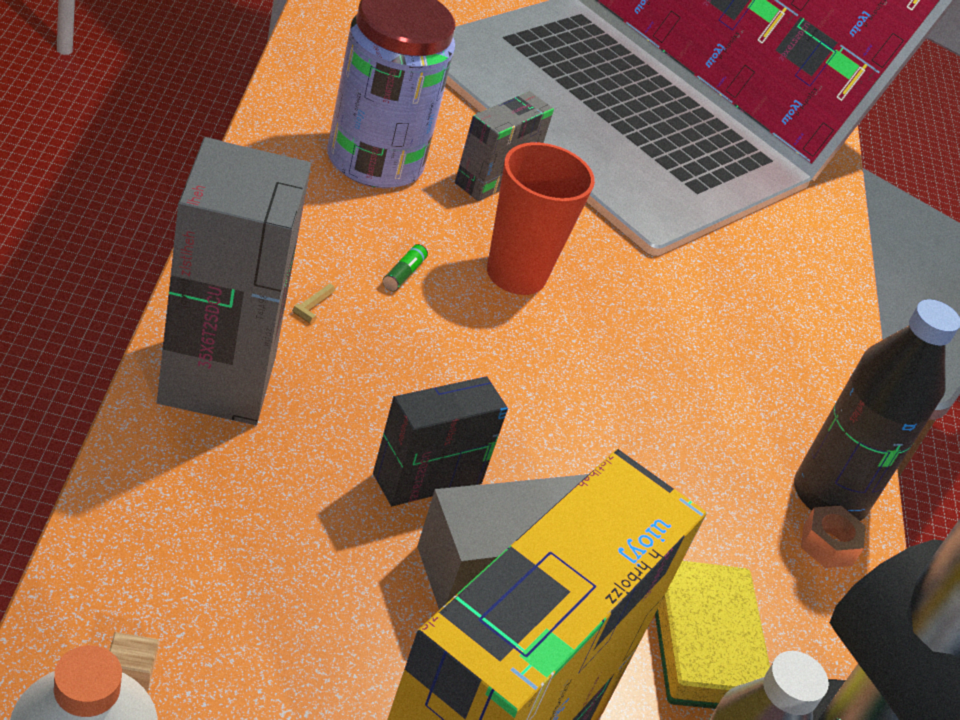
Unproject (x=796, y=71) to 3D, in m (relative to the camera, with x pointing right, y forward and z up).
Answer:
(0.297, 1.374, 0.271)

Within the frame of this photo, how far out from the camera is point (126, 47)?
2.749 meters

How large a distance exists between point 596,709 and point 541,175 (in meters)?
0.454

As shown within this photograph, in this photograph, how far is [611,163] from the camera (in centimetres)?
130.1

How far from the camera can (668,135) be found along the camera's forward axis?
1.355m

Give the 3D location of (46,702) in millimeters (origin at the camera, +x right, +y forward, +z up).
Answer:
(-201, 679, -159)

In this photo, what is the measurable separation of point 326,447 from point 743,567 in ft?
0.981

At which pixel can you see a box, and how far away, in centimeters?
(230, 279), 91.2 centimeters

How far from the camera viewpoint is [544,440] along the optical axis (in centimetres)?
105.4

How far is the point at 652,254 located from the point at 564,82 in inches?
9.16

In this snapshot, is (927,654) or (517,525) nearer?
(927,654)

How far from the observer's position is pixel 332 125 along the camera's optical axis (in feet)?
3.969

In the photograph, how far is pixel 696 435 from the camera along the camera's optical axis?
1093 millimetres

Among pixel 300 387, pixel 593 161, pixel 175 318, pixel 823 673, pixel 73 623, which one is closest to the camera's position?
pixel 823 673

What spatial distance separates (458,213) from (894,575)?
54.7 cm

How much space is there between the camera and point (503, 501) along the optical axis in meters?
0.924

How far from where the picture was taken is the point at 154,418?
985 mm
